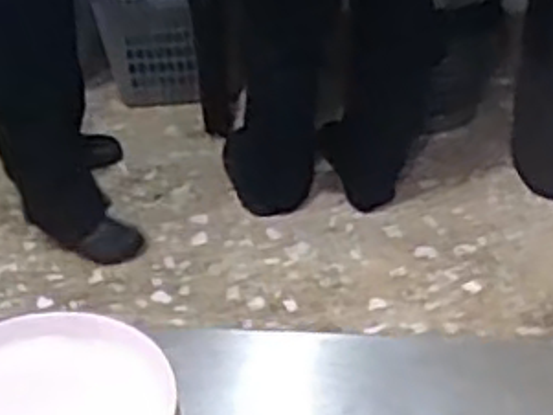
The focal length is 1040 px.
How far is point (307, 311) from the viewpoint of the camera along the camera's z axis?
6.013 feet

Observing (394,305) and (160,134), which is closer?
(394,305)

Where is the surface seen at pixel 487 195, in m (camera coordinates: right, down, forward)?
(0.429, -0.025, 2.096)

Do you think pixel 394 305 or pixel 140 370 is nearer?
pixel 140 370

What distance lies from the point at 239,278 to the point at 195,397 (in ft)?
3.935

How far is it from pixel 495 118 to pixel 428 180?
0.231 m

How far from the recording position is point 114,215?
2067 mm

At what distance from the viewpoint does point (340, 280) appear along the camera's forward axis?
6.219 feet

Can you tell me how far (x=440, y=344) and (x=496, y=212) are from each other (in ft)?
4.510

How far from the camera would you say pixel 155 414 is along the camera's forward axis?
68.0 cm

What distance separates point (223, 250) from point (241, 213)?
128 millimetres

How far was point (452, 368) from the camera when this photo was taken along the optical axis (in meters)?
0.720

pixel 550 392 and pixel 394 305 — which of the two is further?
pixel 394 305

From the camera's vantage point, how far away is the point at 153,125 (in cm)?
230.0

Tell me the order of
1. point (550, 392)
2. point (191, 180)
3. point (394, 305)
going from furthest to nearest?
point (191, 180), point (394, 305), point (550, 392)

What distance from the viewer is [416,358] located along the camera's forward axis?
73.4 centimetres

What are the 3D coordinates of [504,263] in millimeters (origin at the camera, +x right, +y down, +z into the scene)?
(422, 104, 1904)

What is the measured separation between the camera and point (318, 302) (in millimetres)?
1853

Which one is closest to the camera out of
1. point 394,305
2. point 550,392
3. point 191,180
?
point 550,392

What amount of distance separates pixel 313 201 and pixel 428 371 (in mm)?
1348

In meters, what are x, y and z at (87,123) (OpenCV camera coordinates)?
(-0.411, -0.182, 2.327)

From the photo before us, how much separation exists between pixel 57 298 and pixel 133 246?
0.170 metres

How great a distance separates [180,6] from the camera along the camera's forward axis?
2231 millimetres
